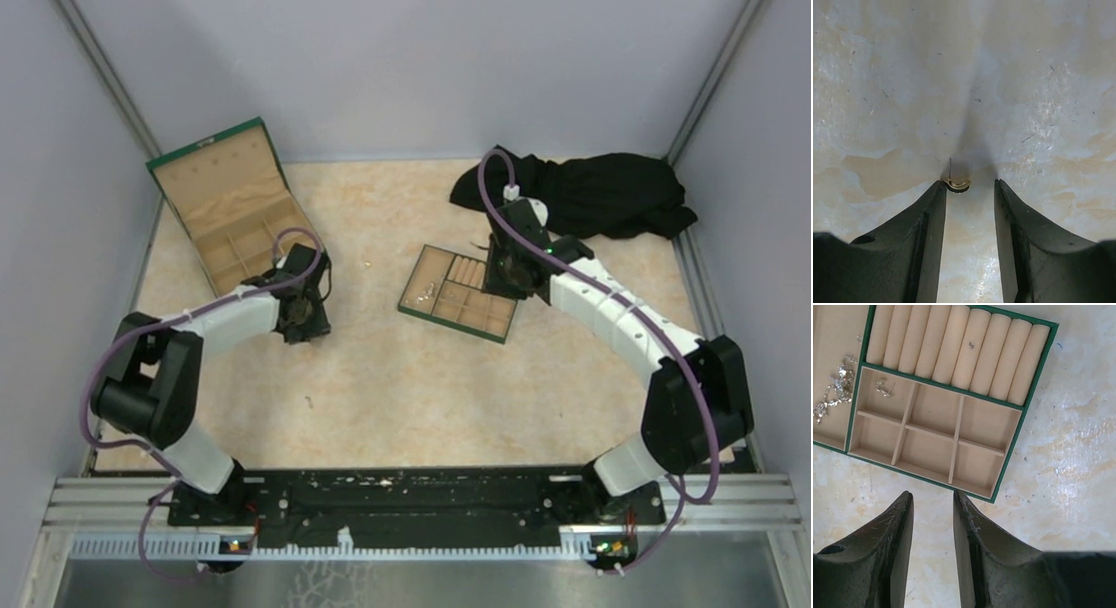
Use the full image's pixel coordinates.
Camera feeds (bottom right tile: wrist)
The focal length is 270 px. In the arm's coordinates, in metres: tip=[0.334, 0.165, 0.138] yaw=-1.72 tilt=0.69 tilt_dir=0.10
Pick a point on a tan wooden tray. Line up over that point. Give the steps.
Tan wooden tray: pixel (1000, 475)
Where the gripper would land: (957, 459)
Gap right in the image ≈ 0.039 m
Gap up in the image ≈ -0.012 m
Image right, in the arm's axes = (cos(yaw), sin(yaw)) = (cos(-1.72), sin(-1.72)) = (-0.149, -0.989)
Image up, in the arm's axes = (-sin(yaw), cos(yaw)) = (0.989, -0.149)
Move = gap right × image right + gap up × image up = 0.039 × (-0.149, -0.989) + (-0.012) × (0.989, -0.149) = (-0.018, -0.037) m
Target = tip + move = (0.334, 0.165) + (-0.018, -0.037) = (0.316, 0.128) m
Length of the move = √((-0.018)² + (-0.037)²) = 0.041 m
Lined up already (within 0.02 m)? 0.041 ≥ 0.02, so no
